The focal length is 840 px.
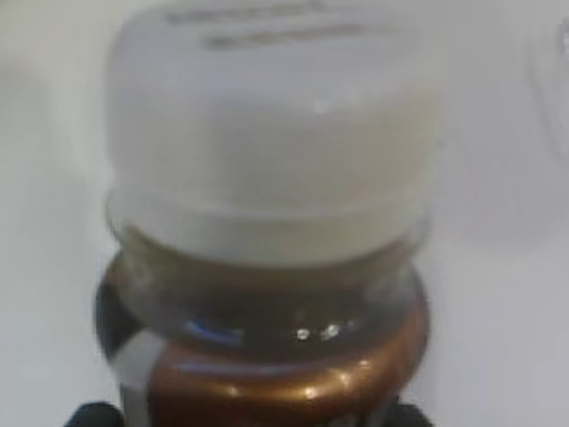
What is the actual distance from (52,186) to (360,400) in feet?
0.46

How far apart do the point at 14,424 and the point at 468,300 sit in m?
0.11

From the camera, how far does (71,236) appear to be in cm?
20.6

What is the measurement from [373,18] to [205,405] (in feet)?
0.48

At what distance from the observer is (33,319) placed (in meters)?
0.20

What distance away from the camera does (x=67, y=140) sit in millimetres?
207

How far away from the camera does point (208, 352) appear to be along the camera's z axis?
3.21 inches

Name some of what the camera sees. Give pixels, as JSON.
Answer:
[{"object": "white cap", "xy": [270, 117]}]

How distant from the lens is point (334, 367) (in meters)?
0.08

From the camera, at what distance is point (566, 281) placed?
0.21m

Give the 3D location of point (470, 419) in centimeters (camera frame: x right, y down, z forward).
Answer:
(4.4, 4.9, 20.3)

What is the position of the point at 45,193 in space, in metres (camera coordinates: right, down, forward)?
(-0.059, -0.005, 0.206)

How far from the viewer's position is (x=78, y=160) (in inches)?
8.15

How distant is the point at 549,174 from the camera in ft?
0.68

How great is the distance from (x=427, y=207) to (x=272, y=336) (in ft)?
0.43
